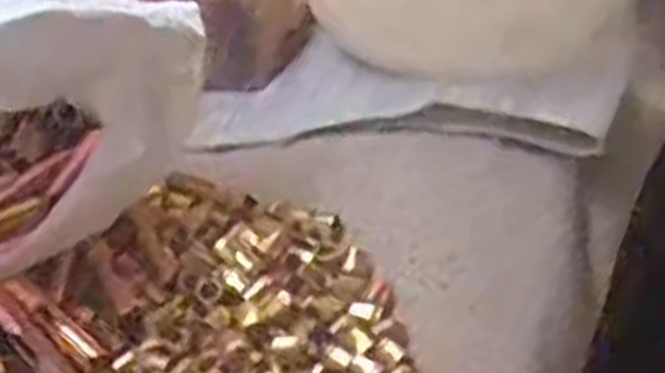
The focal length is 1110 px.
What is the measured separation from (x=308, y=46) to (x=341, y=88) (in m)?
0.031

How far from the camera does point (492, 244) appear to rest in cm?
40.6

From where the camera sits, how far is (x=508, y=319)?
0.386 metres

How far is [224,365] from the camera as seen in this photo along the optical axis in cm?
37.1

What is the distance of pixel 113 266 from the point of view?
0.415 m

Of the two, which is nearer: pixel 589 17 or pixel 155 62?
pixel 155 62

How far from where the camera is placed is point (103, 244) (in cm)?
42.2

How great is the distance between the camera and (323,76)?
1.608ft

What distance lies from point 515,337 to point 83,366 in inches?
5.71

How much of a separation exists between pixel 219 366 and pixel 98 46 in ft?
0.368

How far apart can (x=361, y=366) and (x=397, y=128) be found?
12.0cm

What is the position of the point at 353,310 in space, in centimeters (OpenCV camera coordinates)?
(0.7, 4.3, 38.7)

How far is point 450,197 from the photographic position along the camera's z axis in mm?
424

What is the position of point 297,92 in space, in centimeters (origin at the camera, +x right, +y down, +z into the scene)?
(-1.5, -4.2, 49.4)

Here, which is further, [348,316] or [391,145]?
[391,145]

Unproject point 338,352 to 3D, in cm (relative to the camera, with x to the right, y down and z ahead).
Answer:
(0.2, 5.5, 37.2)

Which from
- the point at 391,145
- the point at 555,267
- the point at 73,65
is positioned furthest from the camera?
the point at 391,145

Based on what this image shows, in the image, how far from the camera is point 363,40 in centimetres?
47.2

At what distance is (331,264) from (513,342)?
0.072 meters

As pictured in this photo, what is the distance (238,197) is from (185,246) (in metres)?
0.034

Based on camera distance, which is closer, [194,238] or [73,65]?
[73,65]

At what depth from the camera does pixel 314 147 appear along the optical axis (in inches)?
18.11

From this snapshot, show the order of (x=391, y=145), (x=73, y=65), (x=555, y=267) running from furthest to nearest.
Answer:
(x=391, y=145) → (x=555, y=267) → (x=73, y=65)
